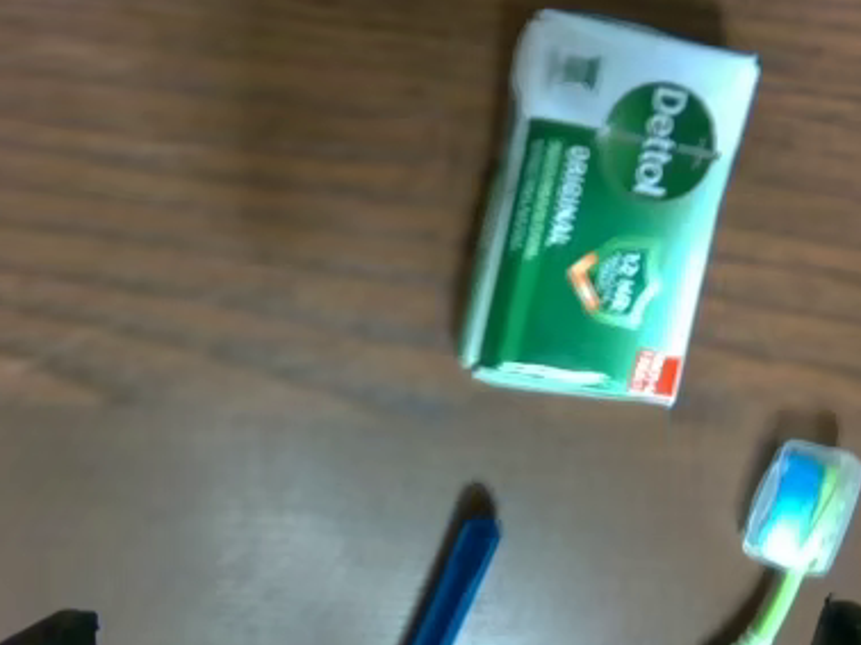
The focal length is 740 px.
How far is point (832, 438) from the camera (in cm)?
22.0
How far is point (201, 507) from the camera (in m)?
0.212
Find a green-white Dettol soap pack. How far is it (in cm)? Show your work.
Pixel: (629, 96)
Edges: (555, 391), (645, 29)
Span in the image = √((645 - 555)² + (391 - 29)²) = 373 px
Real span ≈ 8.7 cm
Distance = focal length · real span / span in the image = 740 · 8.7 / 373 = 17.3 cm
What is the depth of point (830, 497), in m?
0.211
